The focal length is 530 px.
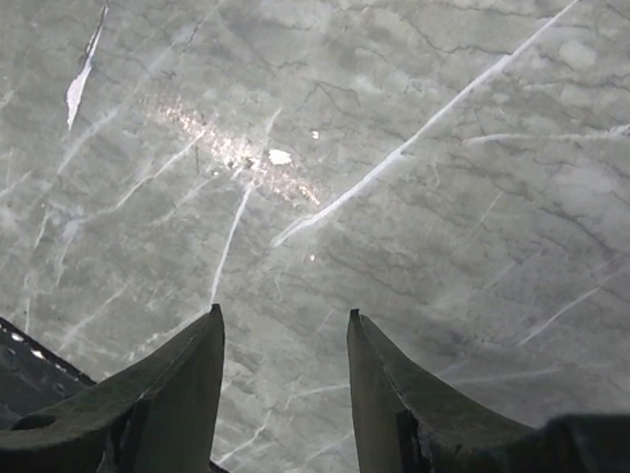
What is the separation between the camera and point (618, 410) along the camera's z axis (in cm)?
17.6

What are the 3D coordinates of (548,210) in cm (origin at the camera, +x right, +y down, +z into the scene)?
(7.4, -0.8, 16.9)

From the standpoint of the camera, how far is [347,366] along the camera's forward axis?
200mm

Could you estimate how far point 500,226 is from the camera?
174mm

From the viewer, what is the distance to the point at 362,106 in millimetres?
178

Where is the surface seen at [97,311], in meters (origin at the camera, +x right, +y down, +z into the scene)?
(-0.095, 0.033, 0.227)

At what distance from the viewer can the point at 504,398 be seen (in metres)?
0.186

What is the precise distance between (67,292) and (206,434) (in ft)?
0.452

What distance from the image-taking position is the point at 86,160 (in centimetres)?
21.2

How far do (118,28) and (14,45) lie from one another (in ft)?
0.163

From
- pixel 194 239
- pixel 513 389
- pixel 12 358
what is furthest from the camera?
pixel 12 358

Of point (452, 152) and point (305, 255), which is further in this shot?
point (305, 255)

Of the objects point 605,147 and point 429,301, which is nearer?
point 605,147

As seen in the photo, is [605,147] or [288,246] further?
[288,246]

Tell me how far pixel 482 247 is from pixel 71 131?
16.4 cm

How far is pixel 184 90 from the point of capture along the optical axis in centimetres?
19.5

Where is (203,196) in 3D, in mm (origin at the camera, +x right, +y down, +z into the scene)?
(-43, -15, 202)

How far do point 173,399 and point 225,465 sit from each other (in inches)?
5.99

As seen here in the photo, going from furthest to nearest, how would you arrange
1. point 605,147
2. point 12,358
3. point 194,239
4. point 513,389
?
1. point 12,358
2. point 194,239
3. point 513,389
4. point 605,147

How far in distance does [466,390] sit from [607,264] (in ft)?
0.209

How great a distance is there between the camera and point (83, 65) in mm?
204

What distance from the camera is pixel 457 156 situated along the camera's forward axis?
0.174m

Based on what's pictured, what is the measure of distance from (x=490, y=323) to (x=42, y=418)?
14.7cm
